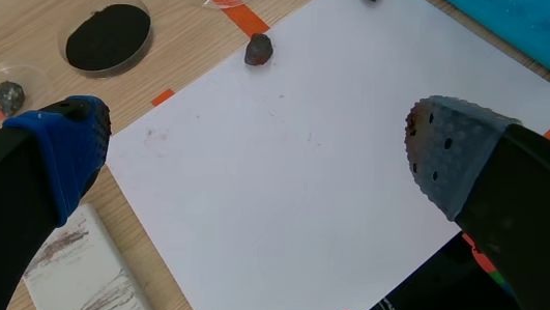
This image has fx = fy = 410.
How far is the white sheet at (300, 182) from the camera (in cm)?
31.0
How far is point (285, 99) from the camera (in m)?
0.322
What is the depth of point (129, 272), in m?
0.267
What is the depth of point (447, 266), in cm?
24.9
